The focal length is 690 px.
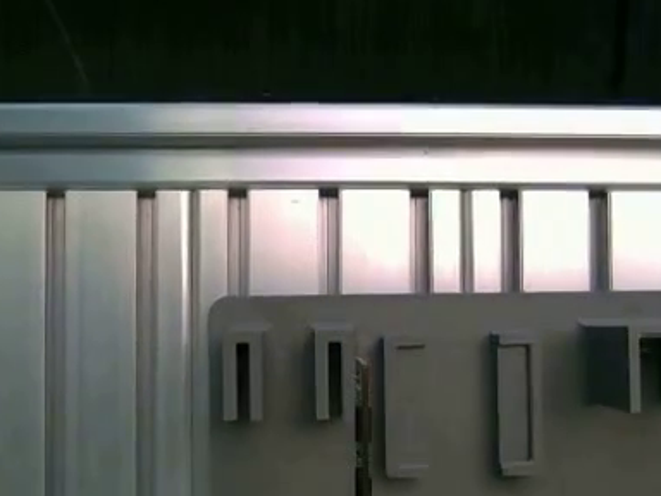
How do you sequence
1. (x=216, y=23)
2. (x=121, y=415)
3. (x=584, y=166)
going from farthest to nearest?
(x=216, y=23), (x=584, y=166), (x=121, y=415)

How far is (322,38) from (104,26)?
1.142ft

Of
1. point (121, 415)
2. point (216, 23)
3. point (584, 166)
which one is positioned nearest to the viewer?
point (121, 415)

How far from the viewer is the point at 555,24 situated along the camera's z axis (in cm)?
113.1

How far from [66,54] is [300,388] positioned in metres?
0.983

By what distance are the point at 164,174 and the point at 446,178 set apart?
0.123 m

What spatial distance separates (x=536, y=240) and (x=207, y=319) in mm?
147

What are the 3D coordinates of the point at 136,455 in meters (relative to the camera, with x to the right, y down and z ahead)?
(-0.083, 0.089, 0.284)

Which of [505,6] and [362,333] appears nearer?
[362,333]

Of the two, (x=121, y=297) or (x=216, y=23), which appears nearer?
(x=121, y=297)

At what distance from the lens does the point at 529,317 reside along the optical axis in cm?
29.1

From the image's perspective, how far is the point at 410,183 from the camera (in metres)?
0.303

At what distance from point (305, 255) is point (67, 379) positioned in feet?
0.378

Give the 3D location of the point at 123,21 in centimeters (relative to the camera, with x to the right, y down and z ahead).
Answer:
(-33.0, -35.8, 111.1)

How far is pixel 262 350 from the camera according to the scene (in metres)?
0.270

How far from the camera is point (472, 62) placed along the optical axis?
111.8cm

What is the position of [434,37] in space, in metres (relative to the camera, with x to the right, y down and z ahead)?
(0.165, -0.333, 1.122)

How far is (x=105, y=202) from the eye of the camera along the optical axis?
0.297m

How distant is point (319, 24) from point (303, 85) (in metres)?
0.102

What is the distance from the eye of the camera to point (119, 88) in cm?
109.6

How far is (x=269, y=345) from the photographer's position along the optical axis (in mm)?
285

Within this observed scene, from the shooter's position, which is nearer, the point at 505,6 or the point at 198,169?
the point at 198,169

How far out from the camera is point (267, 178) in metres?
0.300
